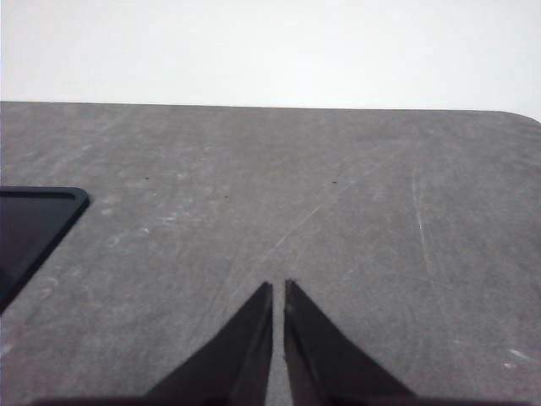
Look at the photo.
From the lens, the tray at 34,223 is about 36.8 cm away.
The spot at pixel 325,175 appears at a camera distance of 47.8 cm.
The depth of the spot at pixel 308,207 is 41.3 cm.
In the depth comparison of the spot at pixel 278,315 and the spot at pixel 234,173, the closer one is the spot at pixel 278,315.
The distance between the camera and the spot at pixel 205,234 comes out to 36.6 cm.
